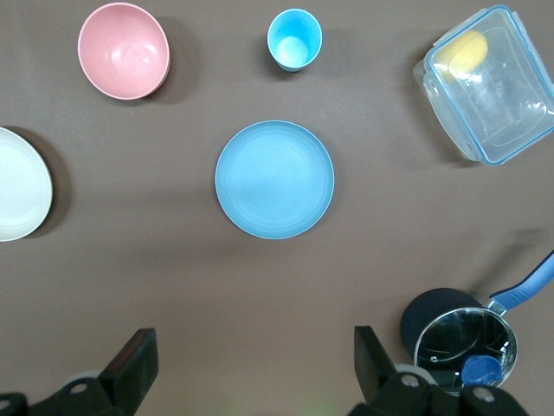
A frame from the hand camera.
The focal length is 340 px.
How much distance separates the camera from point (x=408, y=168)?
577 mm
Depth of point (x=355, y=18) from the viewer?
532 mm
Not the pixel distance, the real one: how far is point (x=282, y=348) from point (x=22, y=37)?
697 mm
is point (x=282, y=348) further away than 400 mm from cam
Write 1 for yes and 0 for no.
1
